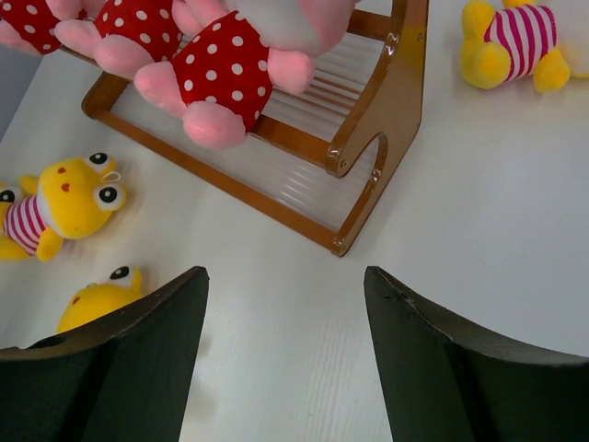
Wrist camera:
> teleop here, will the pink-striped shirt seen at [25, 225] fit between the pads at 1 inch open?
No
> What's the distance to the pink-striped shirt seen at [25, 225] from the camera position (inches)?
19.3 inches
> how far away is the pink stuffed toy seen at [254, 48] from the pink-striped shirt seen at [25, 225]
Measure in inches.
16.9 inches
> Please report the distance between the lens and the pink stuffed toy seen at [254, 48]. Measure in inches.
10.4 inches
